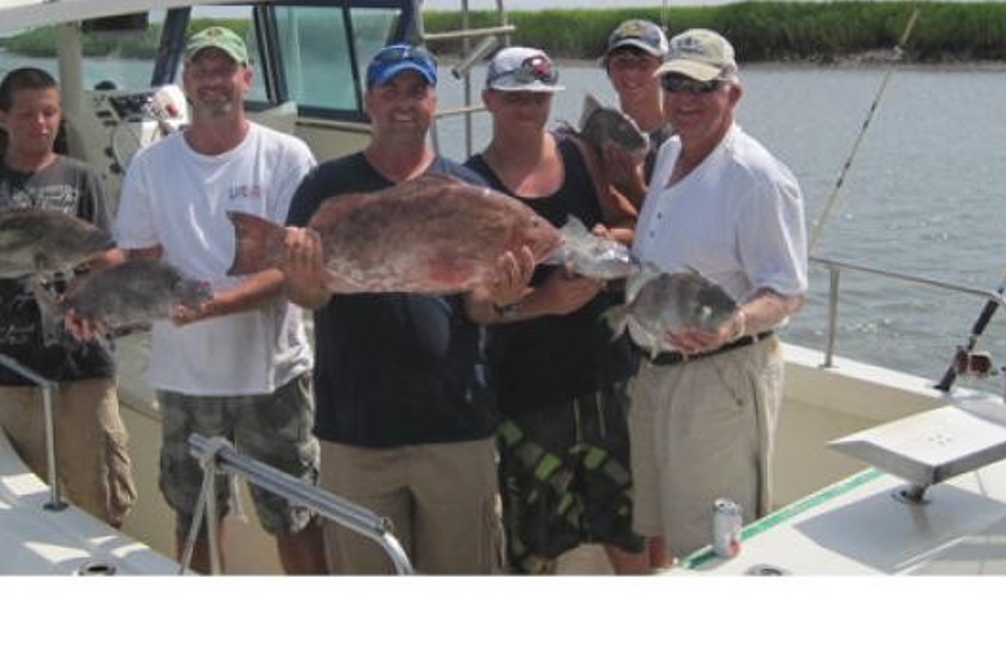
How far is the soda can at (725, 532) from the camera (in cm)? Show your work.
Endpoints: (726, 498), (726, 558)
Real size: about 16.2 cm
Apparent size = 558 - 498 = 60 px
Focal length: about 1270 px
Distance from the camera = focal length * real size / apparent size = 1270 * 16.2 / 60 = 342.9 cm
